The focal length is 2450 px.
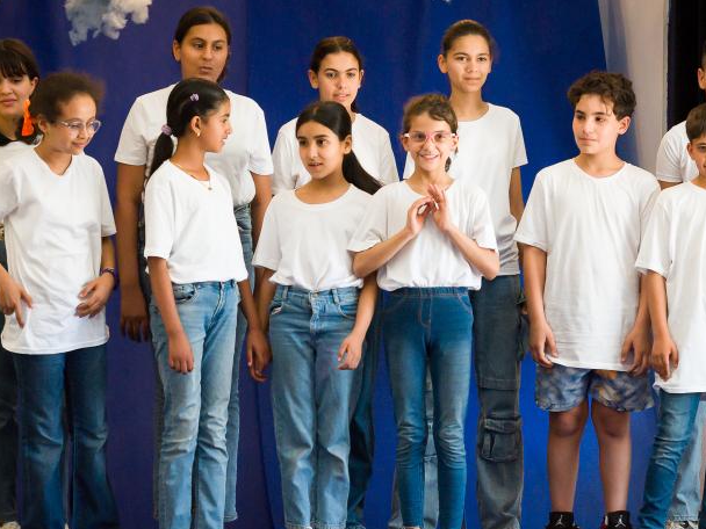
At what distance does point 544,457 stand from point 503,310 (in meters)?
2.26

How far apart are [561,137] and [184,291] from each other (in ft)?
10.9

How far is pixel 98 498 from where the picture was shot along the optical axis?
6.45 metres

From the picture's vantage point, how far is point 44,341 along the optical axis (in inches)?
242

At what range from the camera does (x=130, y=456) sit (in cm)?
866

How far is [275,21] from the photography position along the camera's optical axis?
28.8 ft

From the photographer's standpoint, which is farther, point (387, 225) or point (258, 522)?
point (258, 522)

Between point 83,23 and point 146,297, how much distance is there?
6.61 ft

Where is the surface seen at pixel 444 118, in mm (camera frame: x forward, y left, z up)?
(6270, -233, 372)

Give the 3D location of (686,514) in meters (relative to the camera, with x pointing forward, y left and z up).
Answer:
(6.85, -0.93, -0.70)

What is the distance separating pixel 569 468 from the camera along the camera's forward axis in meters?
6.81

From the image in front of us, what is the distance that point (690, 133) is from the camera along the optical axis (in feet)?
21.2

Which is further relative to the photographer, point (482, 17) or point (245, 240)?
point (482, 17)

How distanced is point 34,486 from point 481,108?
1759 millimetres

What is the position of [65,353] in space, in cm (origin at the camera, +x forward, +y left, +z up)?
(629, 74, -23)

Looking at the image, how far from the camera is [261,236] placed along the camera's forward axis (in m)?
6.42

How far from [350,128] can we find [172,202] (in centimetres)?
56

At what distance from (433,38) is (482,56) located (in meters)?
1.96

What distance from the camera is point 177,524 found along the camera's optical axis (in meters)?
6.13

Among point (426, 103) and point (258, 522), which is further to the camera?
point (258, 522)

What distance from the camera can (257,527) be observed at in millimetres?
8725
